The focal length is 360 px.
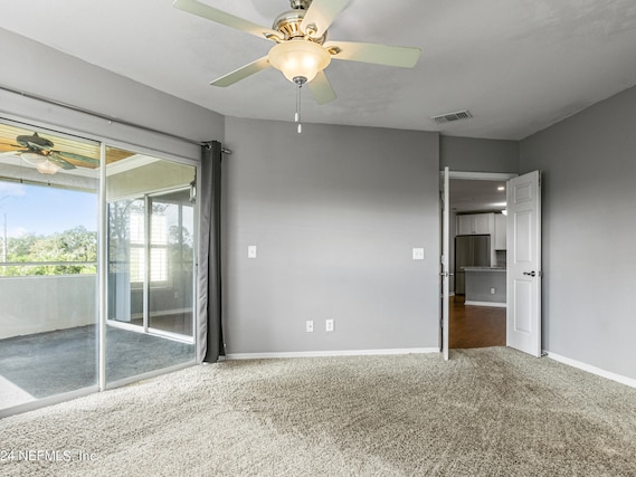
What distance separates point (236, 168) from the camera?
389 centimetres

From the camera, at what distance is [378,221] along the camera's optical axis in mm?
4080

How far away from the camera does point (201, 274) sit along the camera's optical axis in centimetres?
364

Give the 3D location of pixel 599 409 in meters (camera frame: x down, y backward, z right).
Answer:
(1.25, -2.58, 2.05)

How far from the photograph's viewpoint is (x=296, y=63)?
1.81 meters

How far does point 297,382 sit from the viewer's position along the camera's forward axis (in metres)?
3.16

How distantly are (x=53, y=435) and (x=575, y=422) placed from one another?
3350mm

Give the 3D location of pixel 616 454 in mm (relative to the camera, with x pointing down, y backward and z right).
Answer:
(1223, -2007, 1693)

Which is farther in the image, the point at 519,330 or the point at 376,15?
the point at 519,330

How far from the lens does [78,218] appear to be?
292cm

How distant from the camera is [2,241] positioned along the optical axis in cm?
255

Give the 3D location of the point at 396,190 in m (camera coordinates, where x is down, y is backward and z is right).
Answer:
(-0.55, -4.12, 0.89)

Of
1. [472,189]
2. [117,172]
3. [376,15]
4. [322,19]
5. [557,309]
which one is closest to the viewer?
[322,19]

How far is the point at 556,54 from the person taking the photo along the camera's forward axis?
8.36ft

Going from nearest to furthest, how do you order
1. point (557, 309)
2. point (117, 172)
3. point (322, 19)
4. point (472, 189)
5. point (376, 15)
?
point (322, 19) → point (376, 15) → point (117, 172) → point (557, 309) → point (472, 189)

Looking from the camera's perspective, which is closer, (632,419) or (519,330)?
(632,419)

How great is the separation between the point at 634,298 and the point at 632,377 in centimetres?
67

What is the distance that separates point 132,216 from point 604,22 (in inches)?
148

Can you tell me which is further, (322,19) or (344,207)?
(344,207)

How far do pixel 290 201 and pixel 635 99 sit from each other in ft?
10.6

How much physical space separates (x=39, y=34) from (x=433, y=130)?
359 cm

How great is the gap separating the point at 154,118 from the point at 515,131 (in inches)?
152

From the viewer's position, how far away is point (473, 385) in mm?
3035
